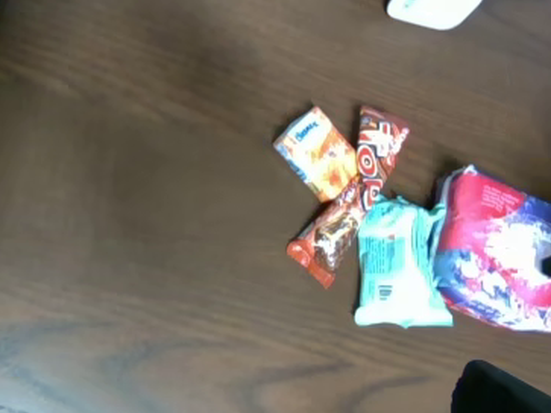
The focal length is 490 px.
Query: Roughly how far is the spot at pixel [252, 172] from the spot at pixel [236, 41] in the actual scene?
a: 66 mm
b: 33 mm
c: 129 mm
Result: c
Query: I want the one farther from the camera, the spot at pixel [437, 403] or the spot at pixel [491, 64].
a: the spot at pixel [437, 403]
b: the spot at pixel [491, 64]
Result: b
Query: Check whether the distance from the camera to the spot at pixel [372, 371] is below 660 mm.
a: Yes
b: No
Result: a
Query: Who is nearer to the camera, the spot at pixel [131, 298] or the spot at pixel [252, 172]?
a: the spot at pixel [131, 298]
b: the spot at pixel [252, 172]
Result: a
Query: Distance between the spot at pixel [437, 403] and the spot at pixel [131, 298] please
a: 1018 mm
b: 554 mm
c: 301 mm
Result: c
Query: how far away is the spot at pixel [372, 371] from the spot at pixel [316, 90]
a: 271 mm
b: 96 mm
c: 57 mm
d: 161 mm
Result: a
